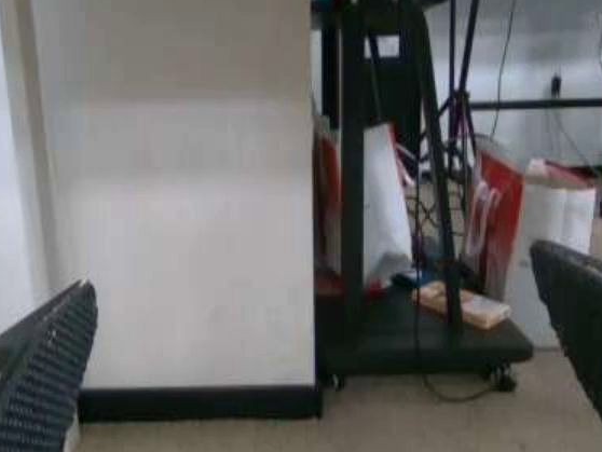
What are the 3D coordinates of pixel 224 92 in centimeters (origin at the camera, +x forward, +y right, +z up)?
(84.6, -12.3, 15.9)

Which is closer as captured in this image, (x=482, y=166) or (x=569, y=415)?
(x=569, y=415)

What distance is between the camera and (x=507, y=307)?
110.4 cm

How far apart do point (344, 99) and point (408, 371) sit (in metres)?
0.401

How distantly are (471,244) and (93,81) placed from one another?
3.074 feet

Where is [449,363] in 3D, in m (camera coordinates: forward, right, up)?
(1.005, 0.276, -0.194)

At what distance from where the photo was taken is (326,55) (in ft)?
3.846

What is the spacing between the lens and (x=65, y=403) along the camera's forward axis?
0.310 ft

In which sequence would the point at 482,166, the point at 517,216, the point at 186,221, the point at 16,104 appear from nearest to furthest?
the point at 16,104 < the point at 186,221 < the point at 517,216 < the point at 482,166

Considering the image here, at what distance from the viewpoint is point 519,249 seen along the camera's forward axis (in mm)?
1135

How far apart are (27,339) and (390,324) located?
1038 mm

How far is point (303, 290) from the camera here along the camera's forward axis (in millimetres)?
910

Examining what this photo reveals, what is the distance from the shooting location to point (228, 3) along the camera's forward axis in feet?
2.703

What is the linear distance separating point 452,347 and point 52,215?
725 millimetres

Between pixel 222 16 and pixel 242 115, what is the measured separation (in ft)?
0.393

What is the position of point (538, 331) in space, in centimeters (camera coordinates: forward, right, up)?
(116.5, 50.9, -17.2)

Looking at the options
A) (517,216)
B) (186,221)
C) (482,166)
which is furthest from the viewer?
(482,166)

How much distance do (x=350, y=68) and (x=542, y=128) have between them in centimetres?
228.6

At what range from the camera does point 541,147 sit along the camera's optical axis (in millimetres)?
2937

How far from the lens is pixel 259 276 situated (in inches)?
35.48

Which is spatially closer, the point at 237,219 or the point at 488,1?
the point at 237,219

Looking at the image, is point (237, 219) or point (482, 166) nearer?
point (237, 219)

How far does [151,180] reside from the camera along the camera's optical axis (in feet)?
2.826
